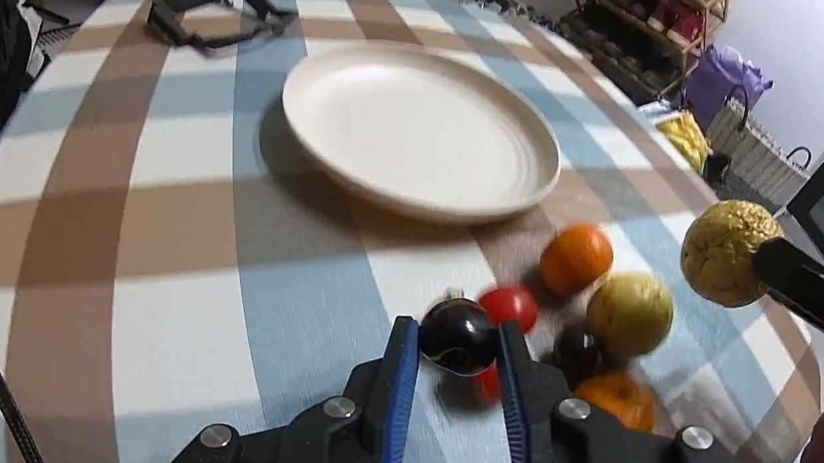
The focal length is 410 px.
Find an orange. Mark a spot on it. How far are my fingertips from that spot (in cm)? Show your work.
Where the fingertips would meet: at (455, 329), depth ≈ 13.1 cm
Orange: at (576, 258), depth ≈ 20.7 cm
Ahead = object depth − fingertip depth = 20.7 − 13.1 = 7.6 cm
Right of the fingertips ≈ 6.3 cm
Down from the fingertips ≈ -1.6 cm
Total distance = √(ahead² + right² + down²) = √(7.6² + 6.3² + (-1.6)²) = 10.0 cm
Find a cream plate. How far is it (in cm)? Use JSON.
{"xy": [414, 129], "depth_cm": 28.9}
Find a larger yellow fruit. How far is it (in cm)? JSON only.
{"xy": [720, 243], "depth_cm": 16.1}
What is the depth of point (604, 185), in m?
0.338
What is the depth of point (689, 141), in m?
0.851
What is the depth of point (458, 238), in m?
0.236
